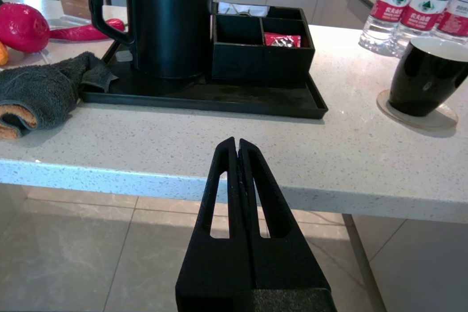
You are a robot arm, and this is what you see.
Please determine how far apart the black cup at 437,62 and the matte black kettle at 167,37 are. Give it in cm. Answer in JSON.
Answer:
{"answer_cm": 37.6}
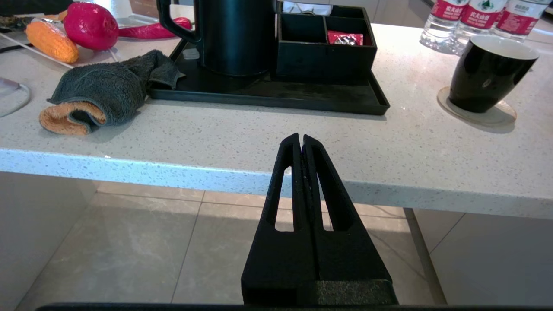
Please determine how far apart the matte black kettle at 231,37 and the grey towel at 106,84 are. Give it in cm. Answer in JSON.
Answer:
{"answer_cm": 19.2}
